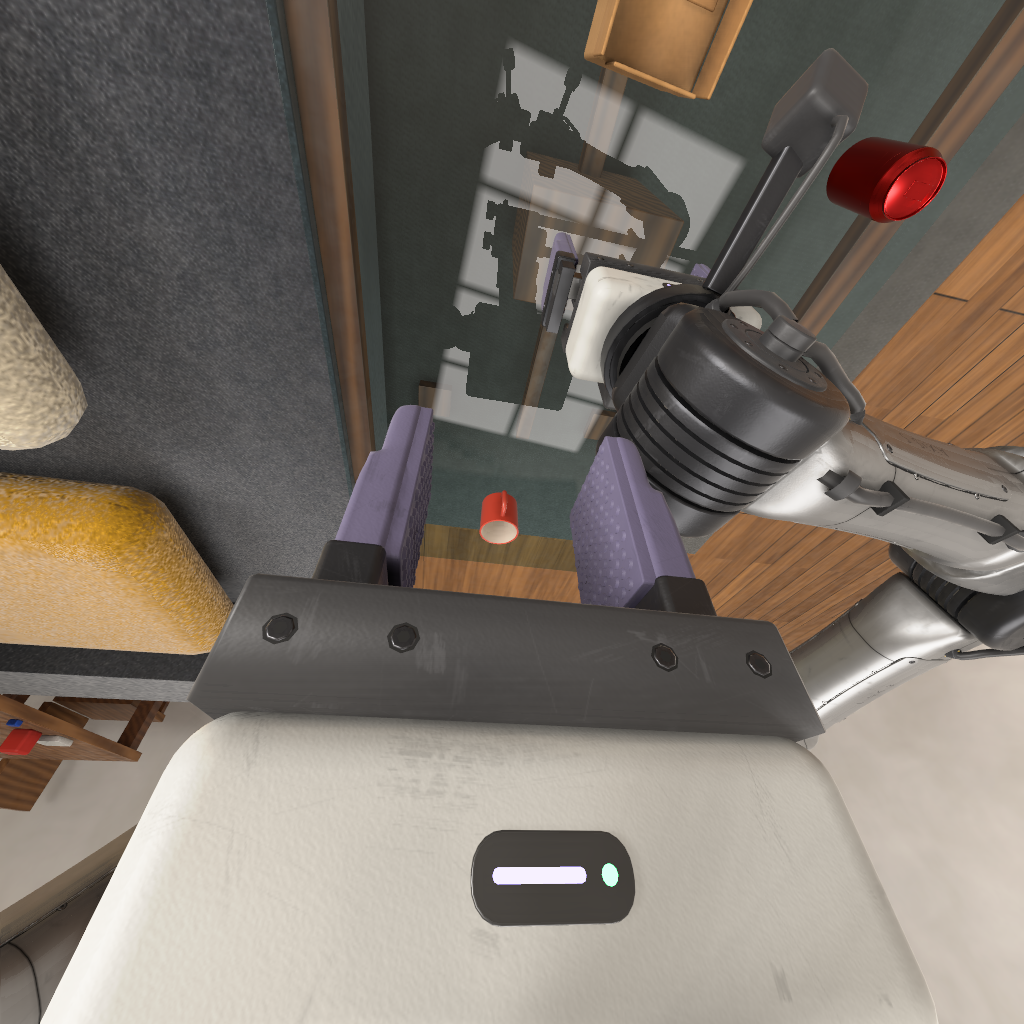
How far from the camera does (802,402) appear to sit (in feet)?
0.41

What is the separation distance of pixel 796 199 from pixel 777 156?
25 mm

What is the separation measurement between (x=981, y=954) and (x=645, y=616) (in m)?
3.29

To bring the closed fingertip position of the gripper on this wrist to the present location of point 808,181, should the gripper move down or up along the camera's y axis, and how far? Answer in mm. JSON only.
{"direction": "up", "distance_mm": 112}

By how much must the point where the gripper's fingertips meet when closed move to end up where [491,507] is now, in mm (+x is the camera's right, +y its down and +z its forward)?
(-47, 4, 778)

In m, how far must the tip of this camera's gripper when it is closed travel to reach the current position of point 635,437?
0.06

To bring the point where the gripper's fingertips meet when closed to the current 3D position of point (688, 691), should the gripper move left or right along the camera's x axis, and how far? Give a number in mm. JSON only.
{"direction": "right", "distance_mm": 29}

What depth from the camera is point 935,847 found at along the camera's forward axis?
6.397 feet

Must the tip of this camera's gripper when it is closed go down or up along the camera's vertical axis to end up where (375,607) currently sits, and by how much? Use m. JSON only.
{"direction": "down", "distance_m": 0.030}

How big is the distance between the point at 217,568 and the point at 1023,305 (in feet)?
8.02

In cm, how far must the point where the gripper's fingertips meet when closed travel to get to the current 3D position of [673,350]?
7.7

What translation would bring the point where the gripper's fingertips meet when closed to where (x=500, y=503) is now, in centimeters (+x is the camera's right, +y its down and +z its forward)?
(-2.6, -0.5, 78.2)

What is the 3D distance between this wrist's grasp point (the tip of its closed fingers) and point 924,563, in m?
0.32

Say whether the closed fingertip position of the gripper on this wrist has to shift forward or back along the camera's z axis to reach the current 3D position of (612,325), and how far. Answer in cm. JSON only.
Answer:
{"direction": "forward", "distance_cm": 7.7}

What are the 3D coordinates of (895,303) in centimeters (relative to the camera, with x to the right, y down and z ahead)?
(103.4, -56.2, 106.6)

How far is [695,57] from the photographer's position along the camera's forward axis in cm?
36.9

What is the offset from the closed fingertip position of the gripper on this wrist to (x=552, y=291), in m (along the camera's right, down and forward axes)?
(0.026, -0.123, 0.115)

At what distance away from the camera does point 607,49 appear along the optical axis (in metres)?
0.36

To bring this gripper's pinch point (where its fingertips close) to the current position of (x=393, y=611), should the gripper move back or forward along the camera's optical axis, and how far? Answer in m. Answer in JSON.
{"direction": "back", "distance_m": 0.067}

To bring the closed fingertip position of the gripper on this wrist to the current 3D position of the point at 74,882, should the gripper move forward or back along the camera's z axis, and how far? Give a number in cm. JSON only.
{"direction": "forward", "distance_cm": 9.8}
